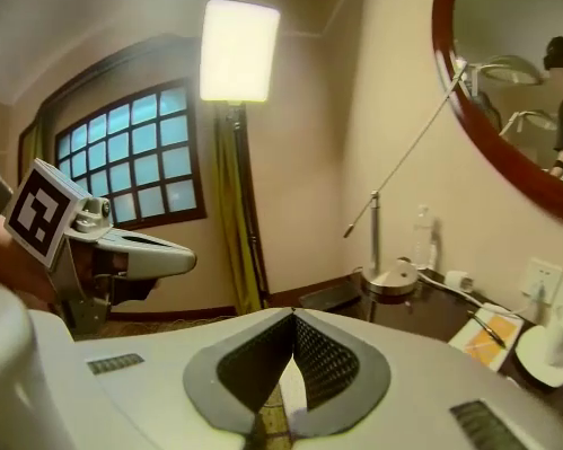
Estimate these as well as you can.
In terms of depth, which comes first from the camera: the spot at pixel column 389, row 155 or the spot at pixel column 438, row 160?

spot at pixel column 438, row 160

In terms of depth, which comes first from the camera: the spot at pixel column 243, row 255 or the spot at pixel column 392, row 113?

spot at pixel column 392, row 113

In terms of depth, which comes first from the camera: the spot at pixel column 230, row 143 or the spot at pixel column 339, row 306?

spot at pixel column 339, row 306

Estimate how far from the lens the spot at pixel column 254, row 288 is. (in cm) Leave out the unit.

106.9

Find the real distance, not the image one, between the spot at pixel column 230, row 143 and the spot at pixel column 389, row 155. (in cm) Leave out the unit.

89.4

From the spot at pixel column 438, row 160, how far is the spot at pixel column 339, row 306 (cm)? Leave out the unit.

54.2

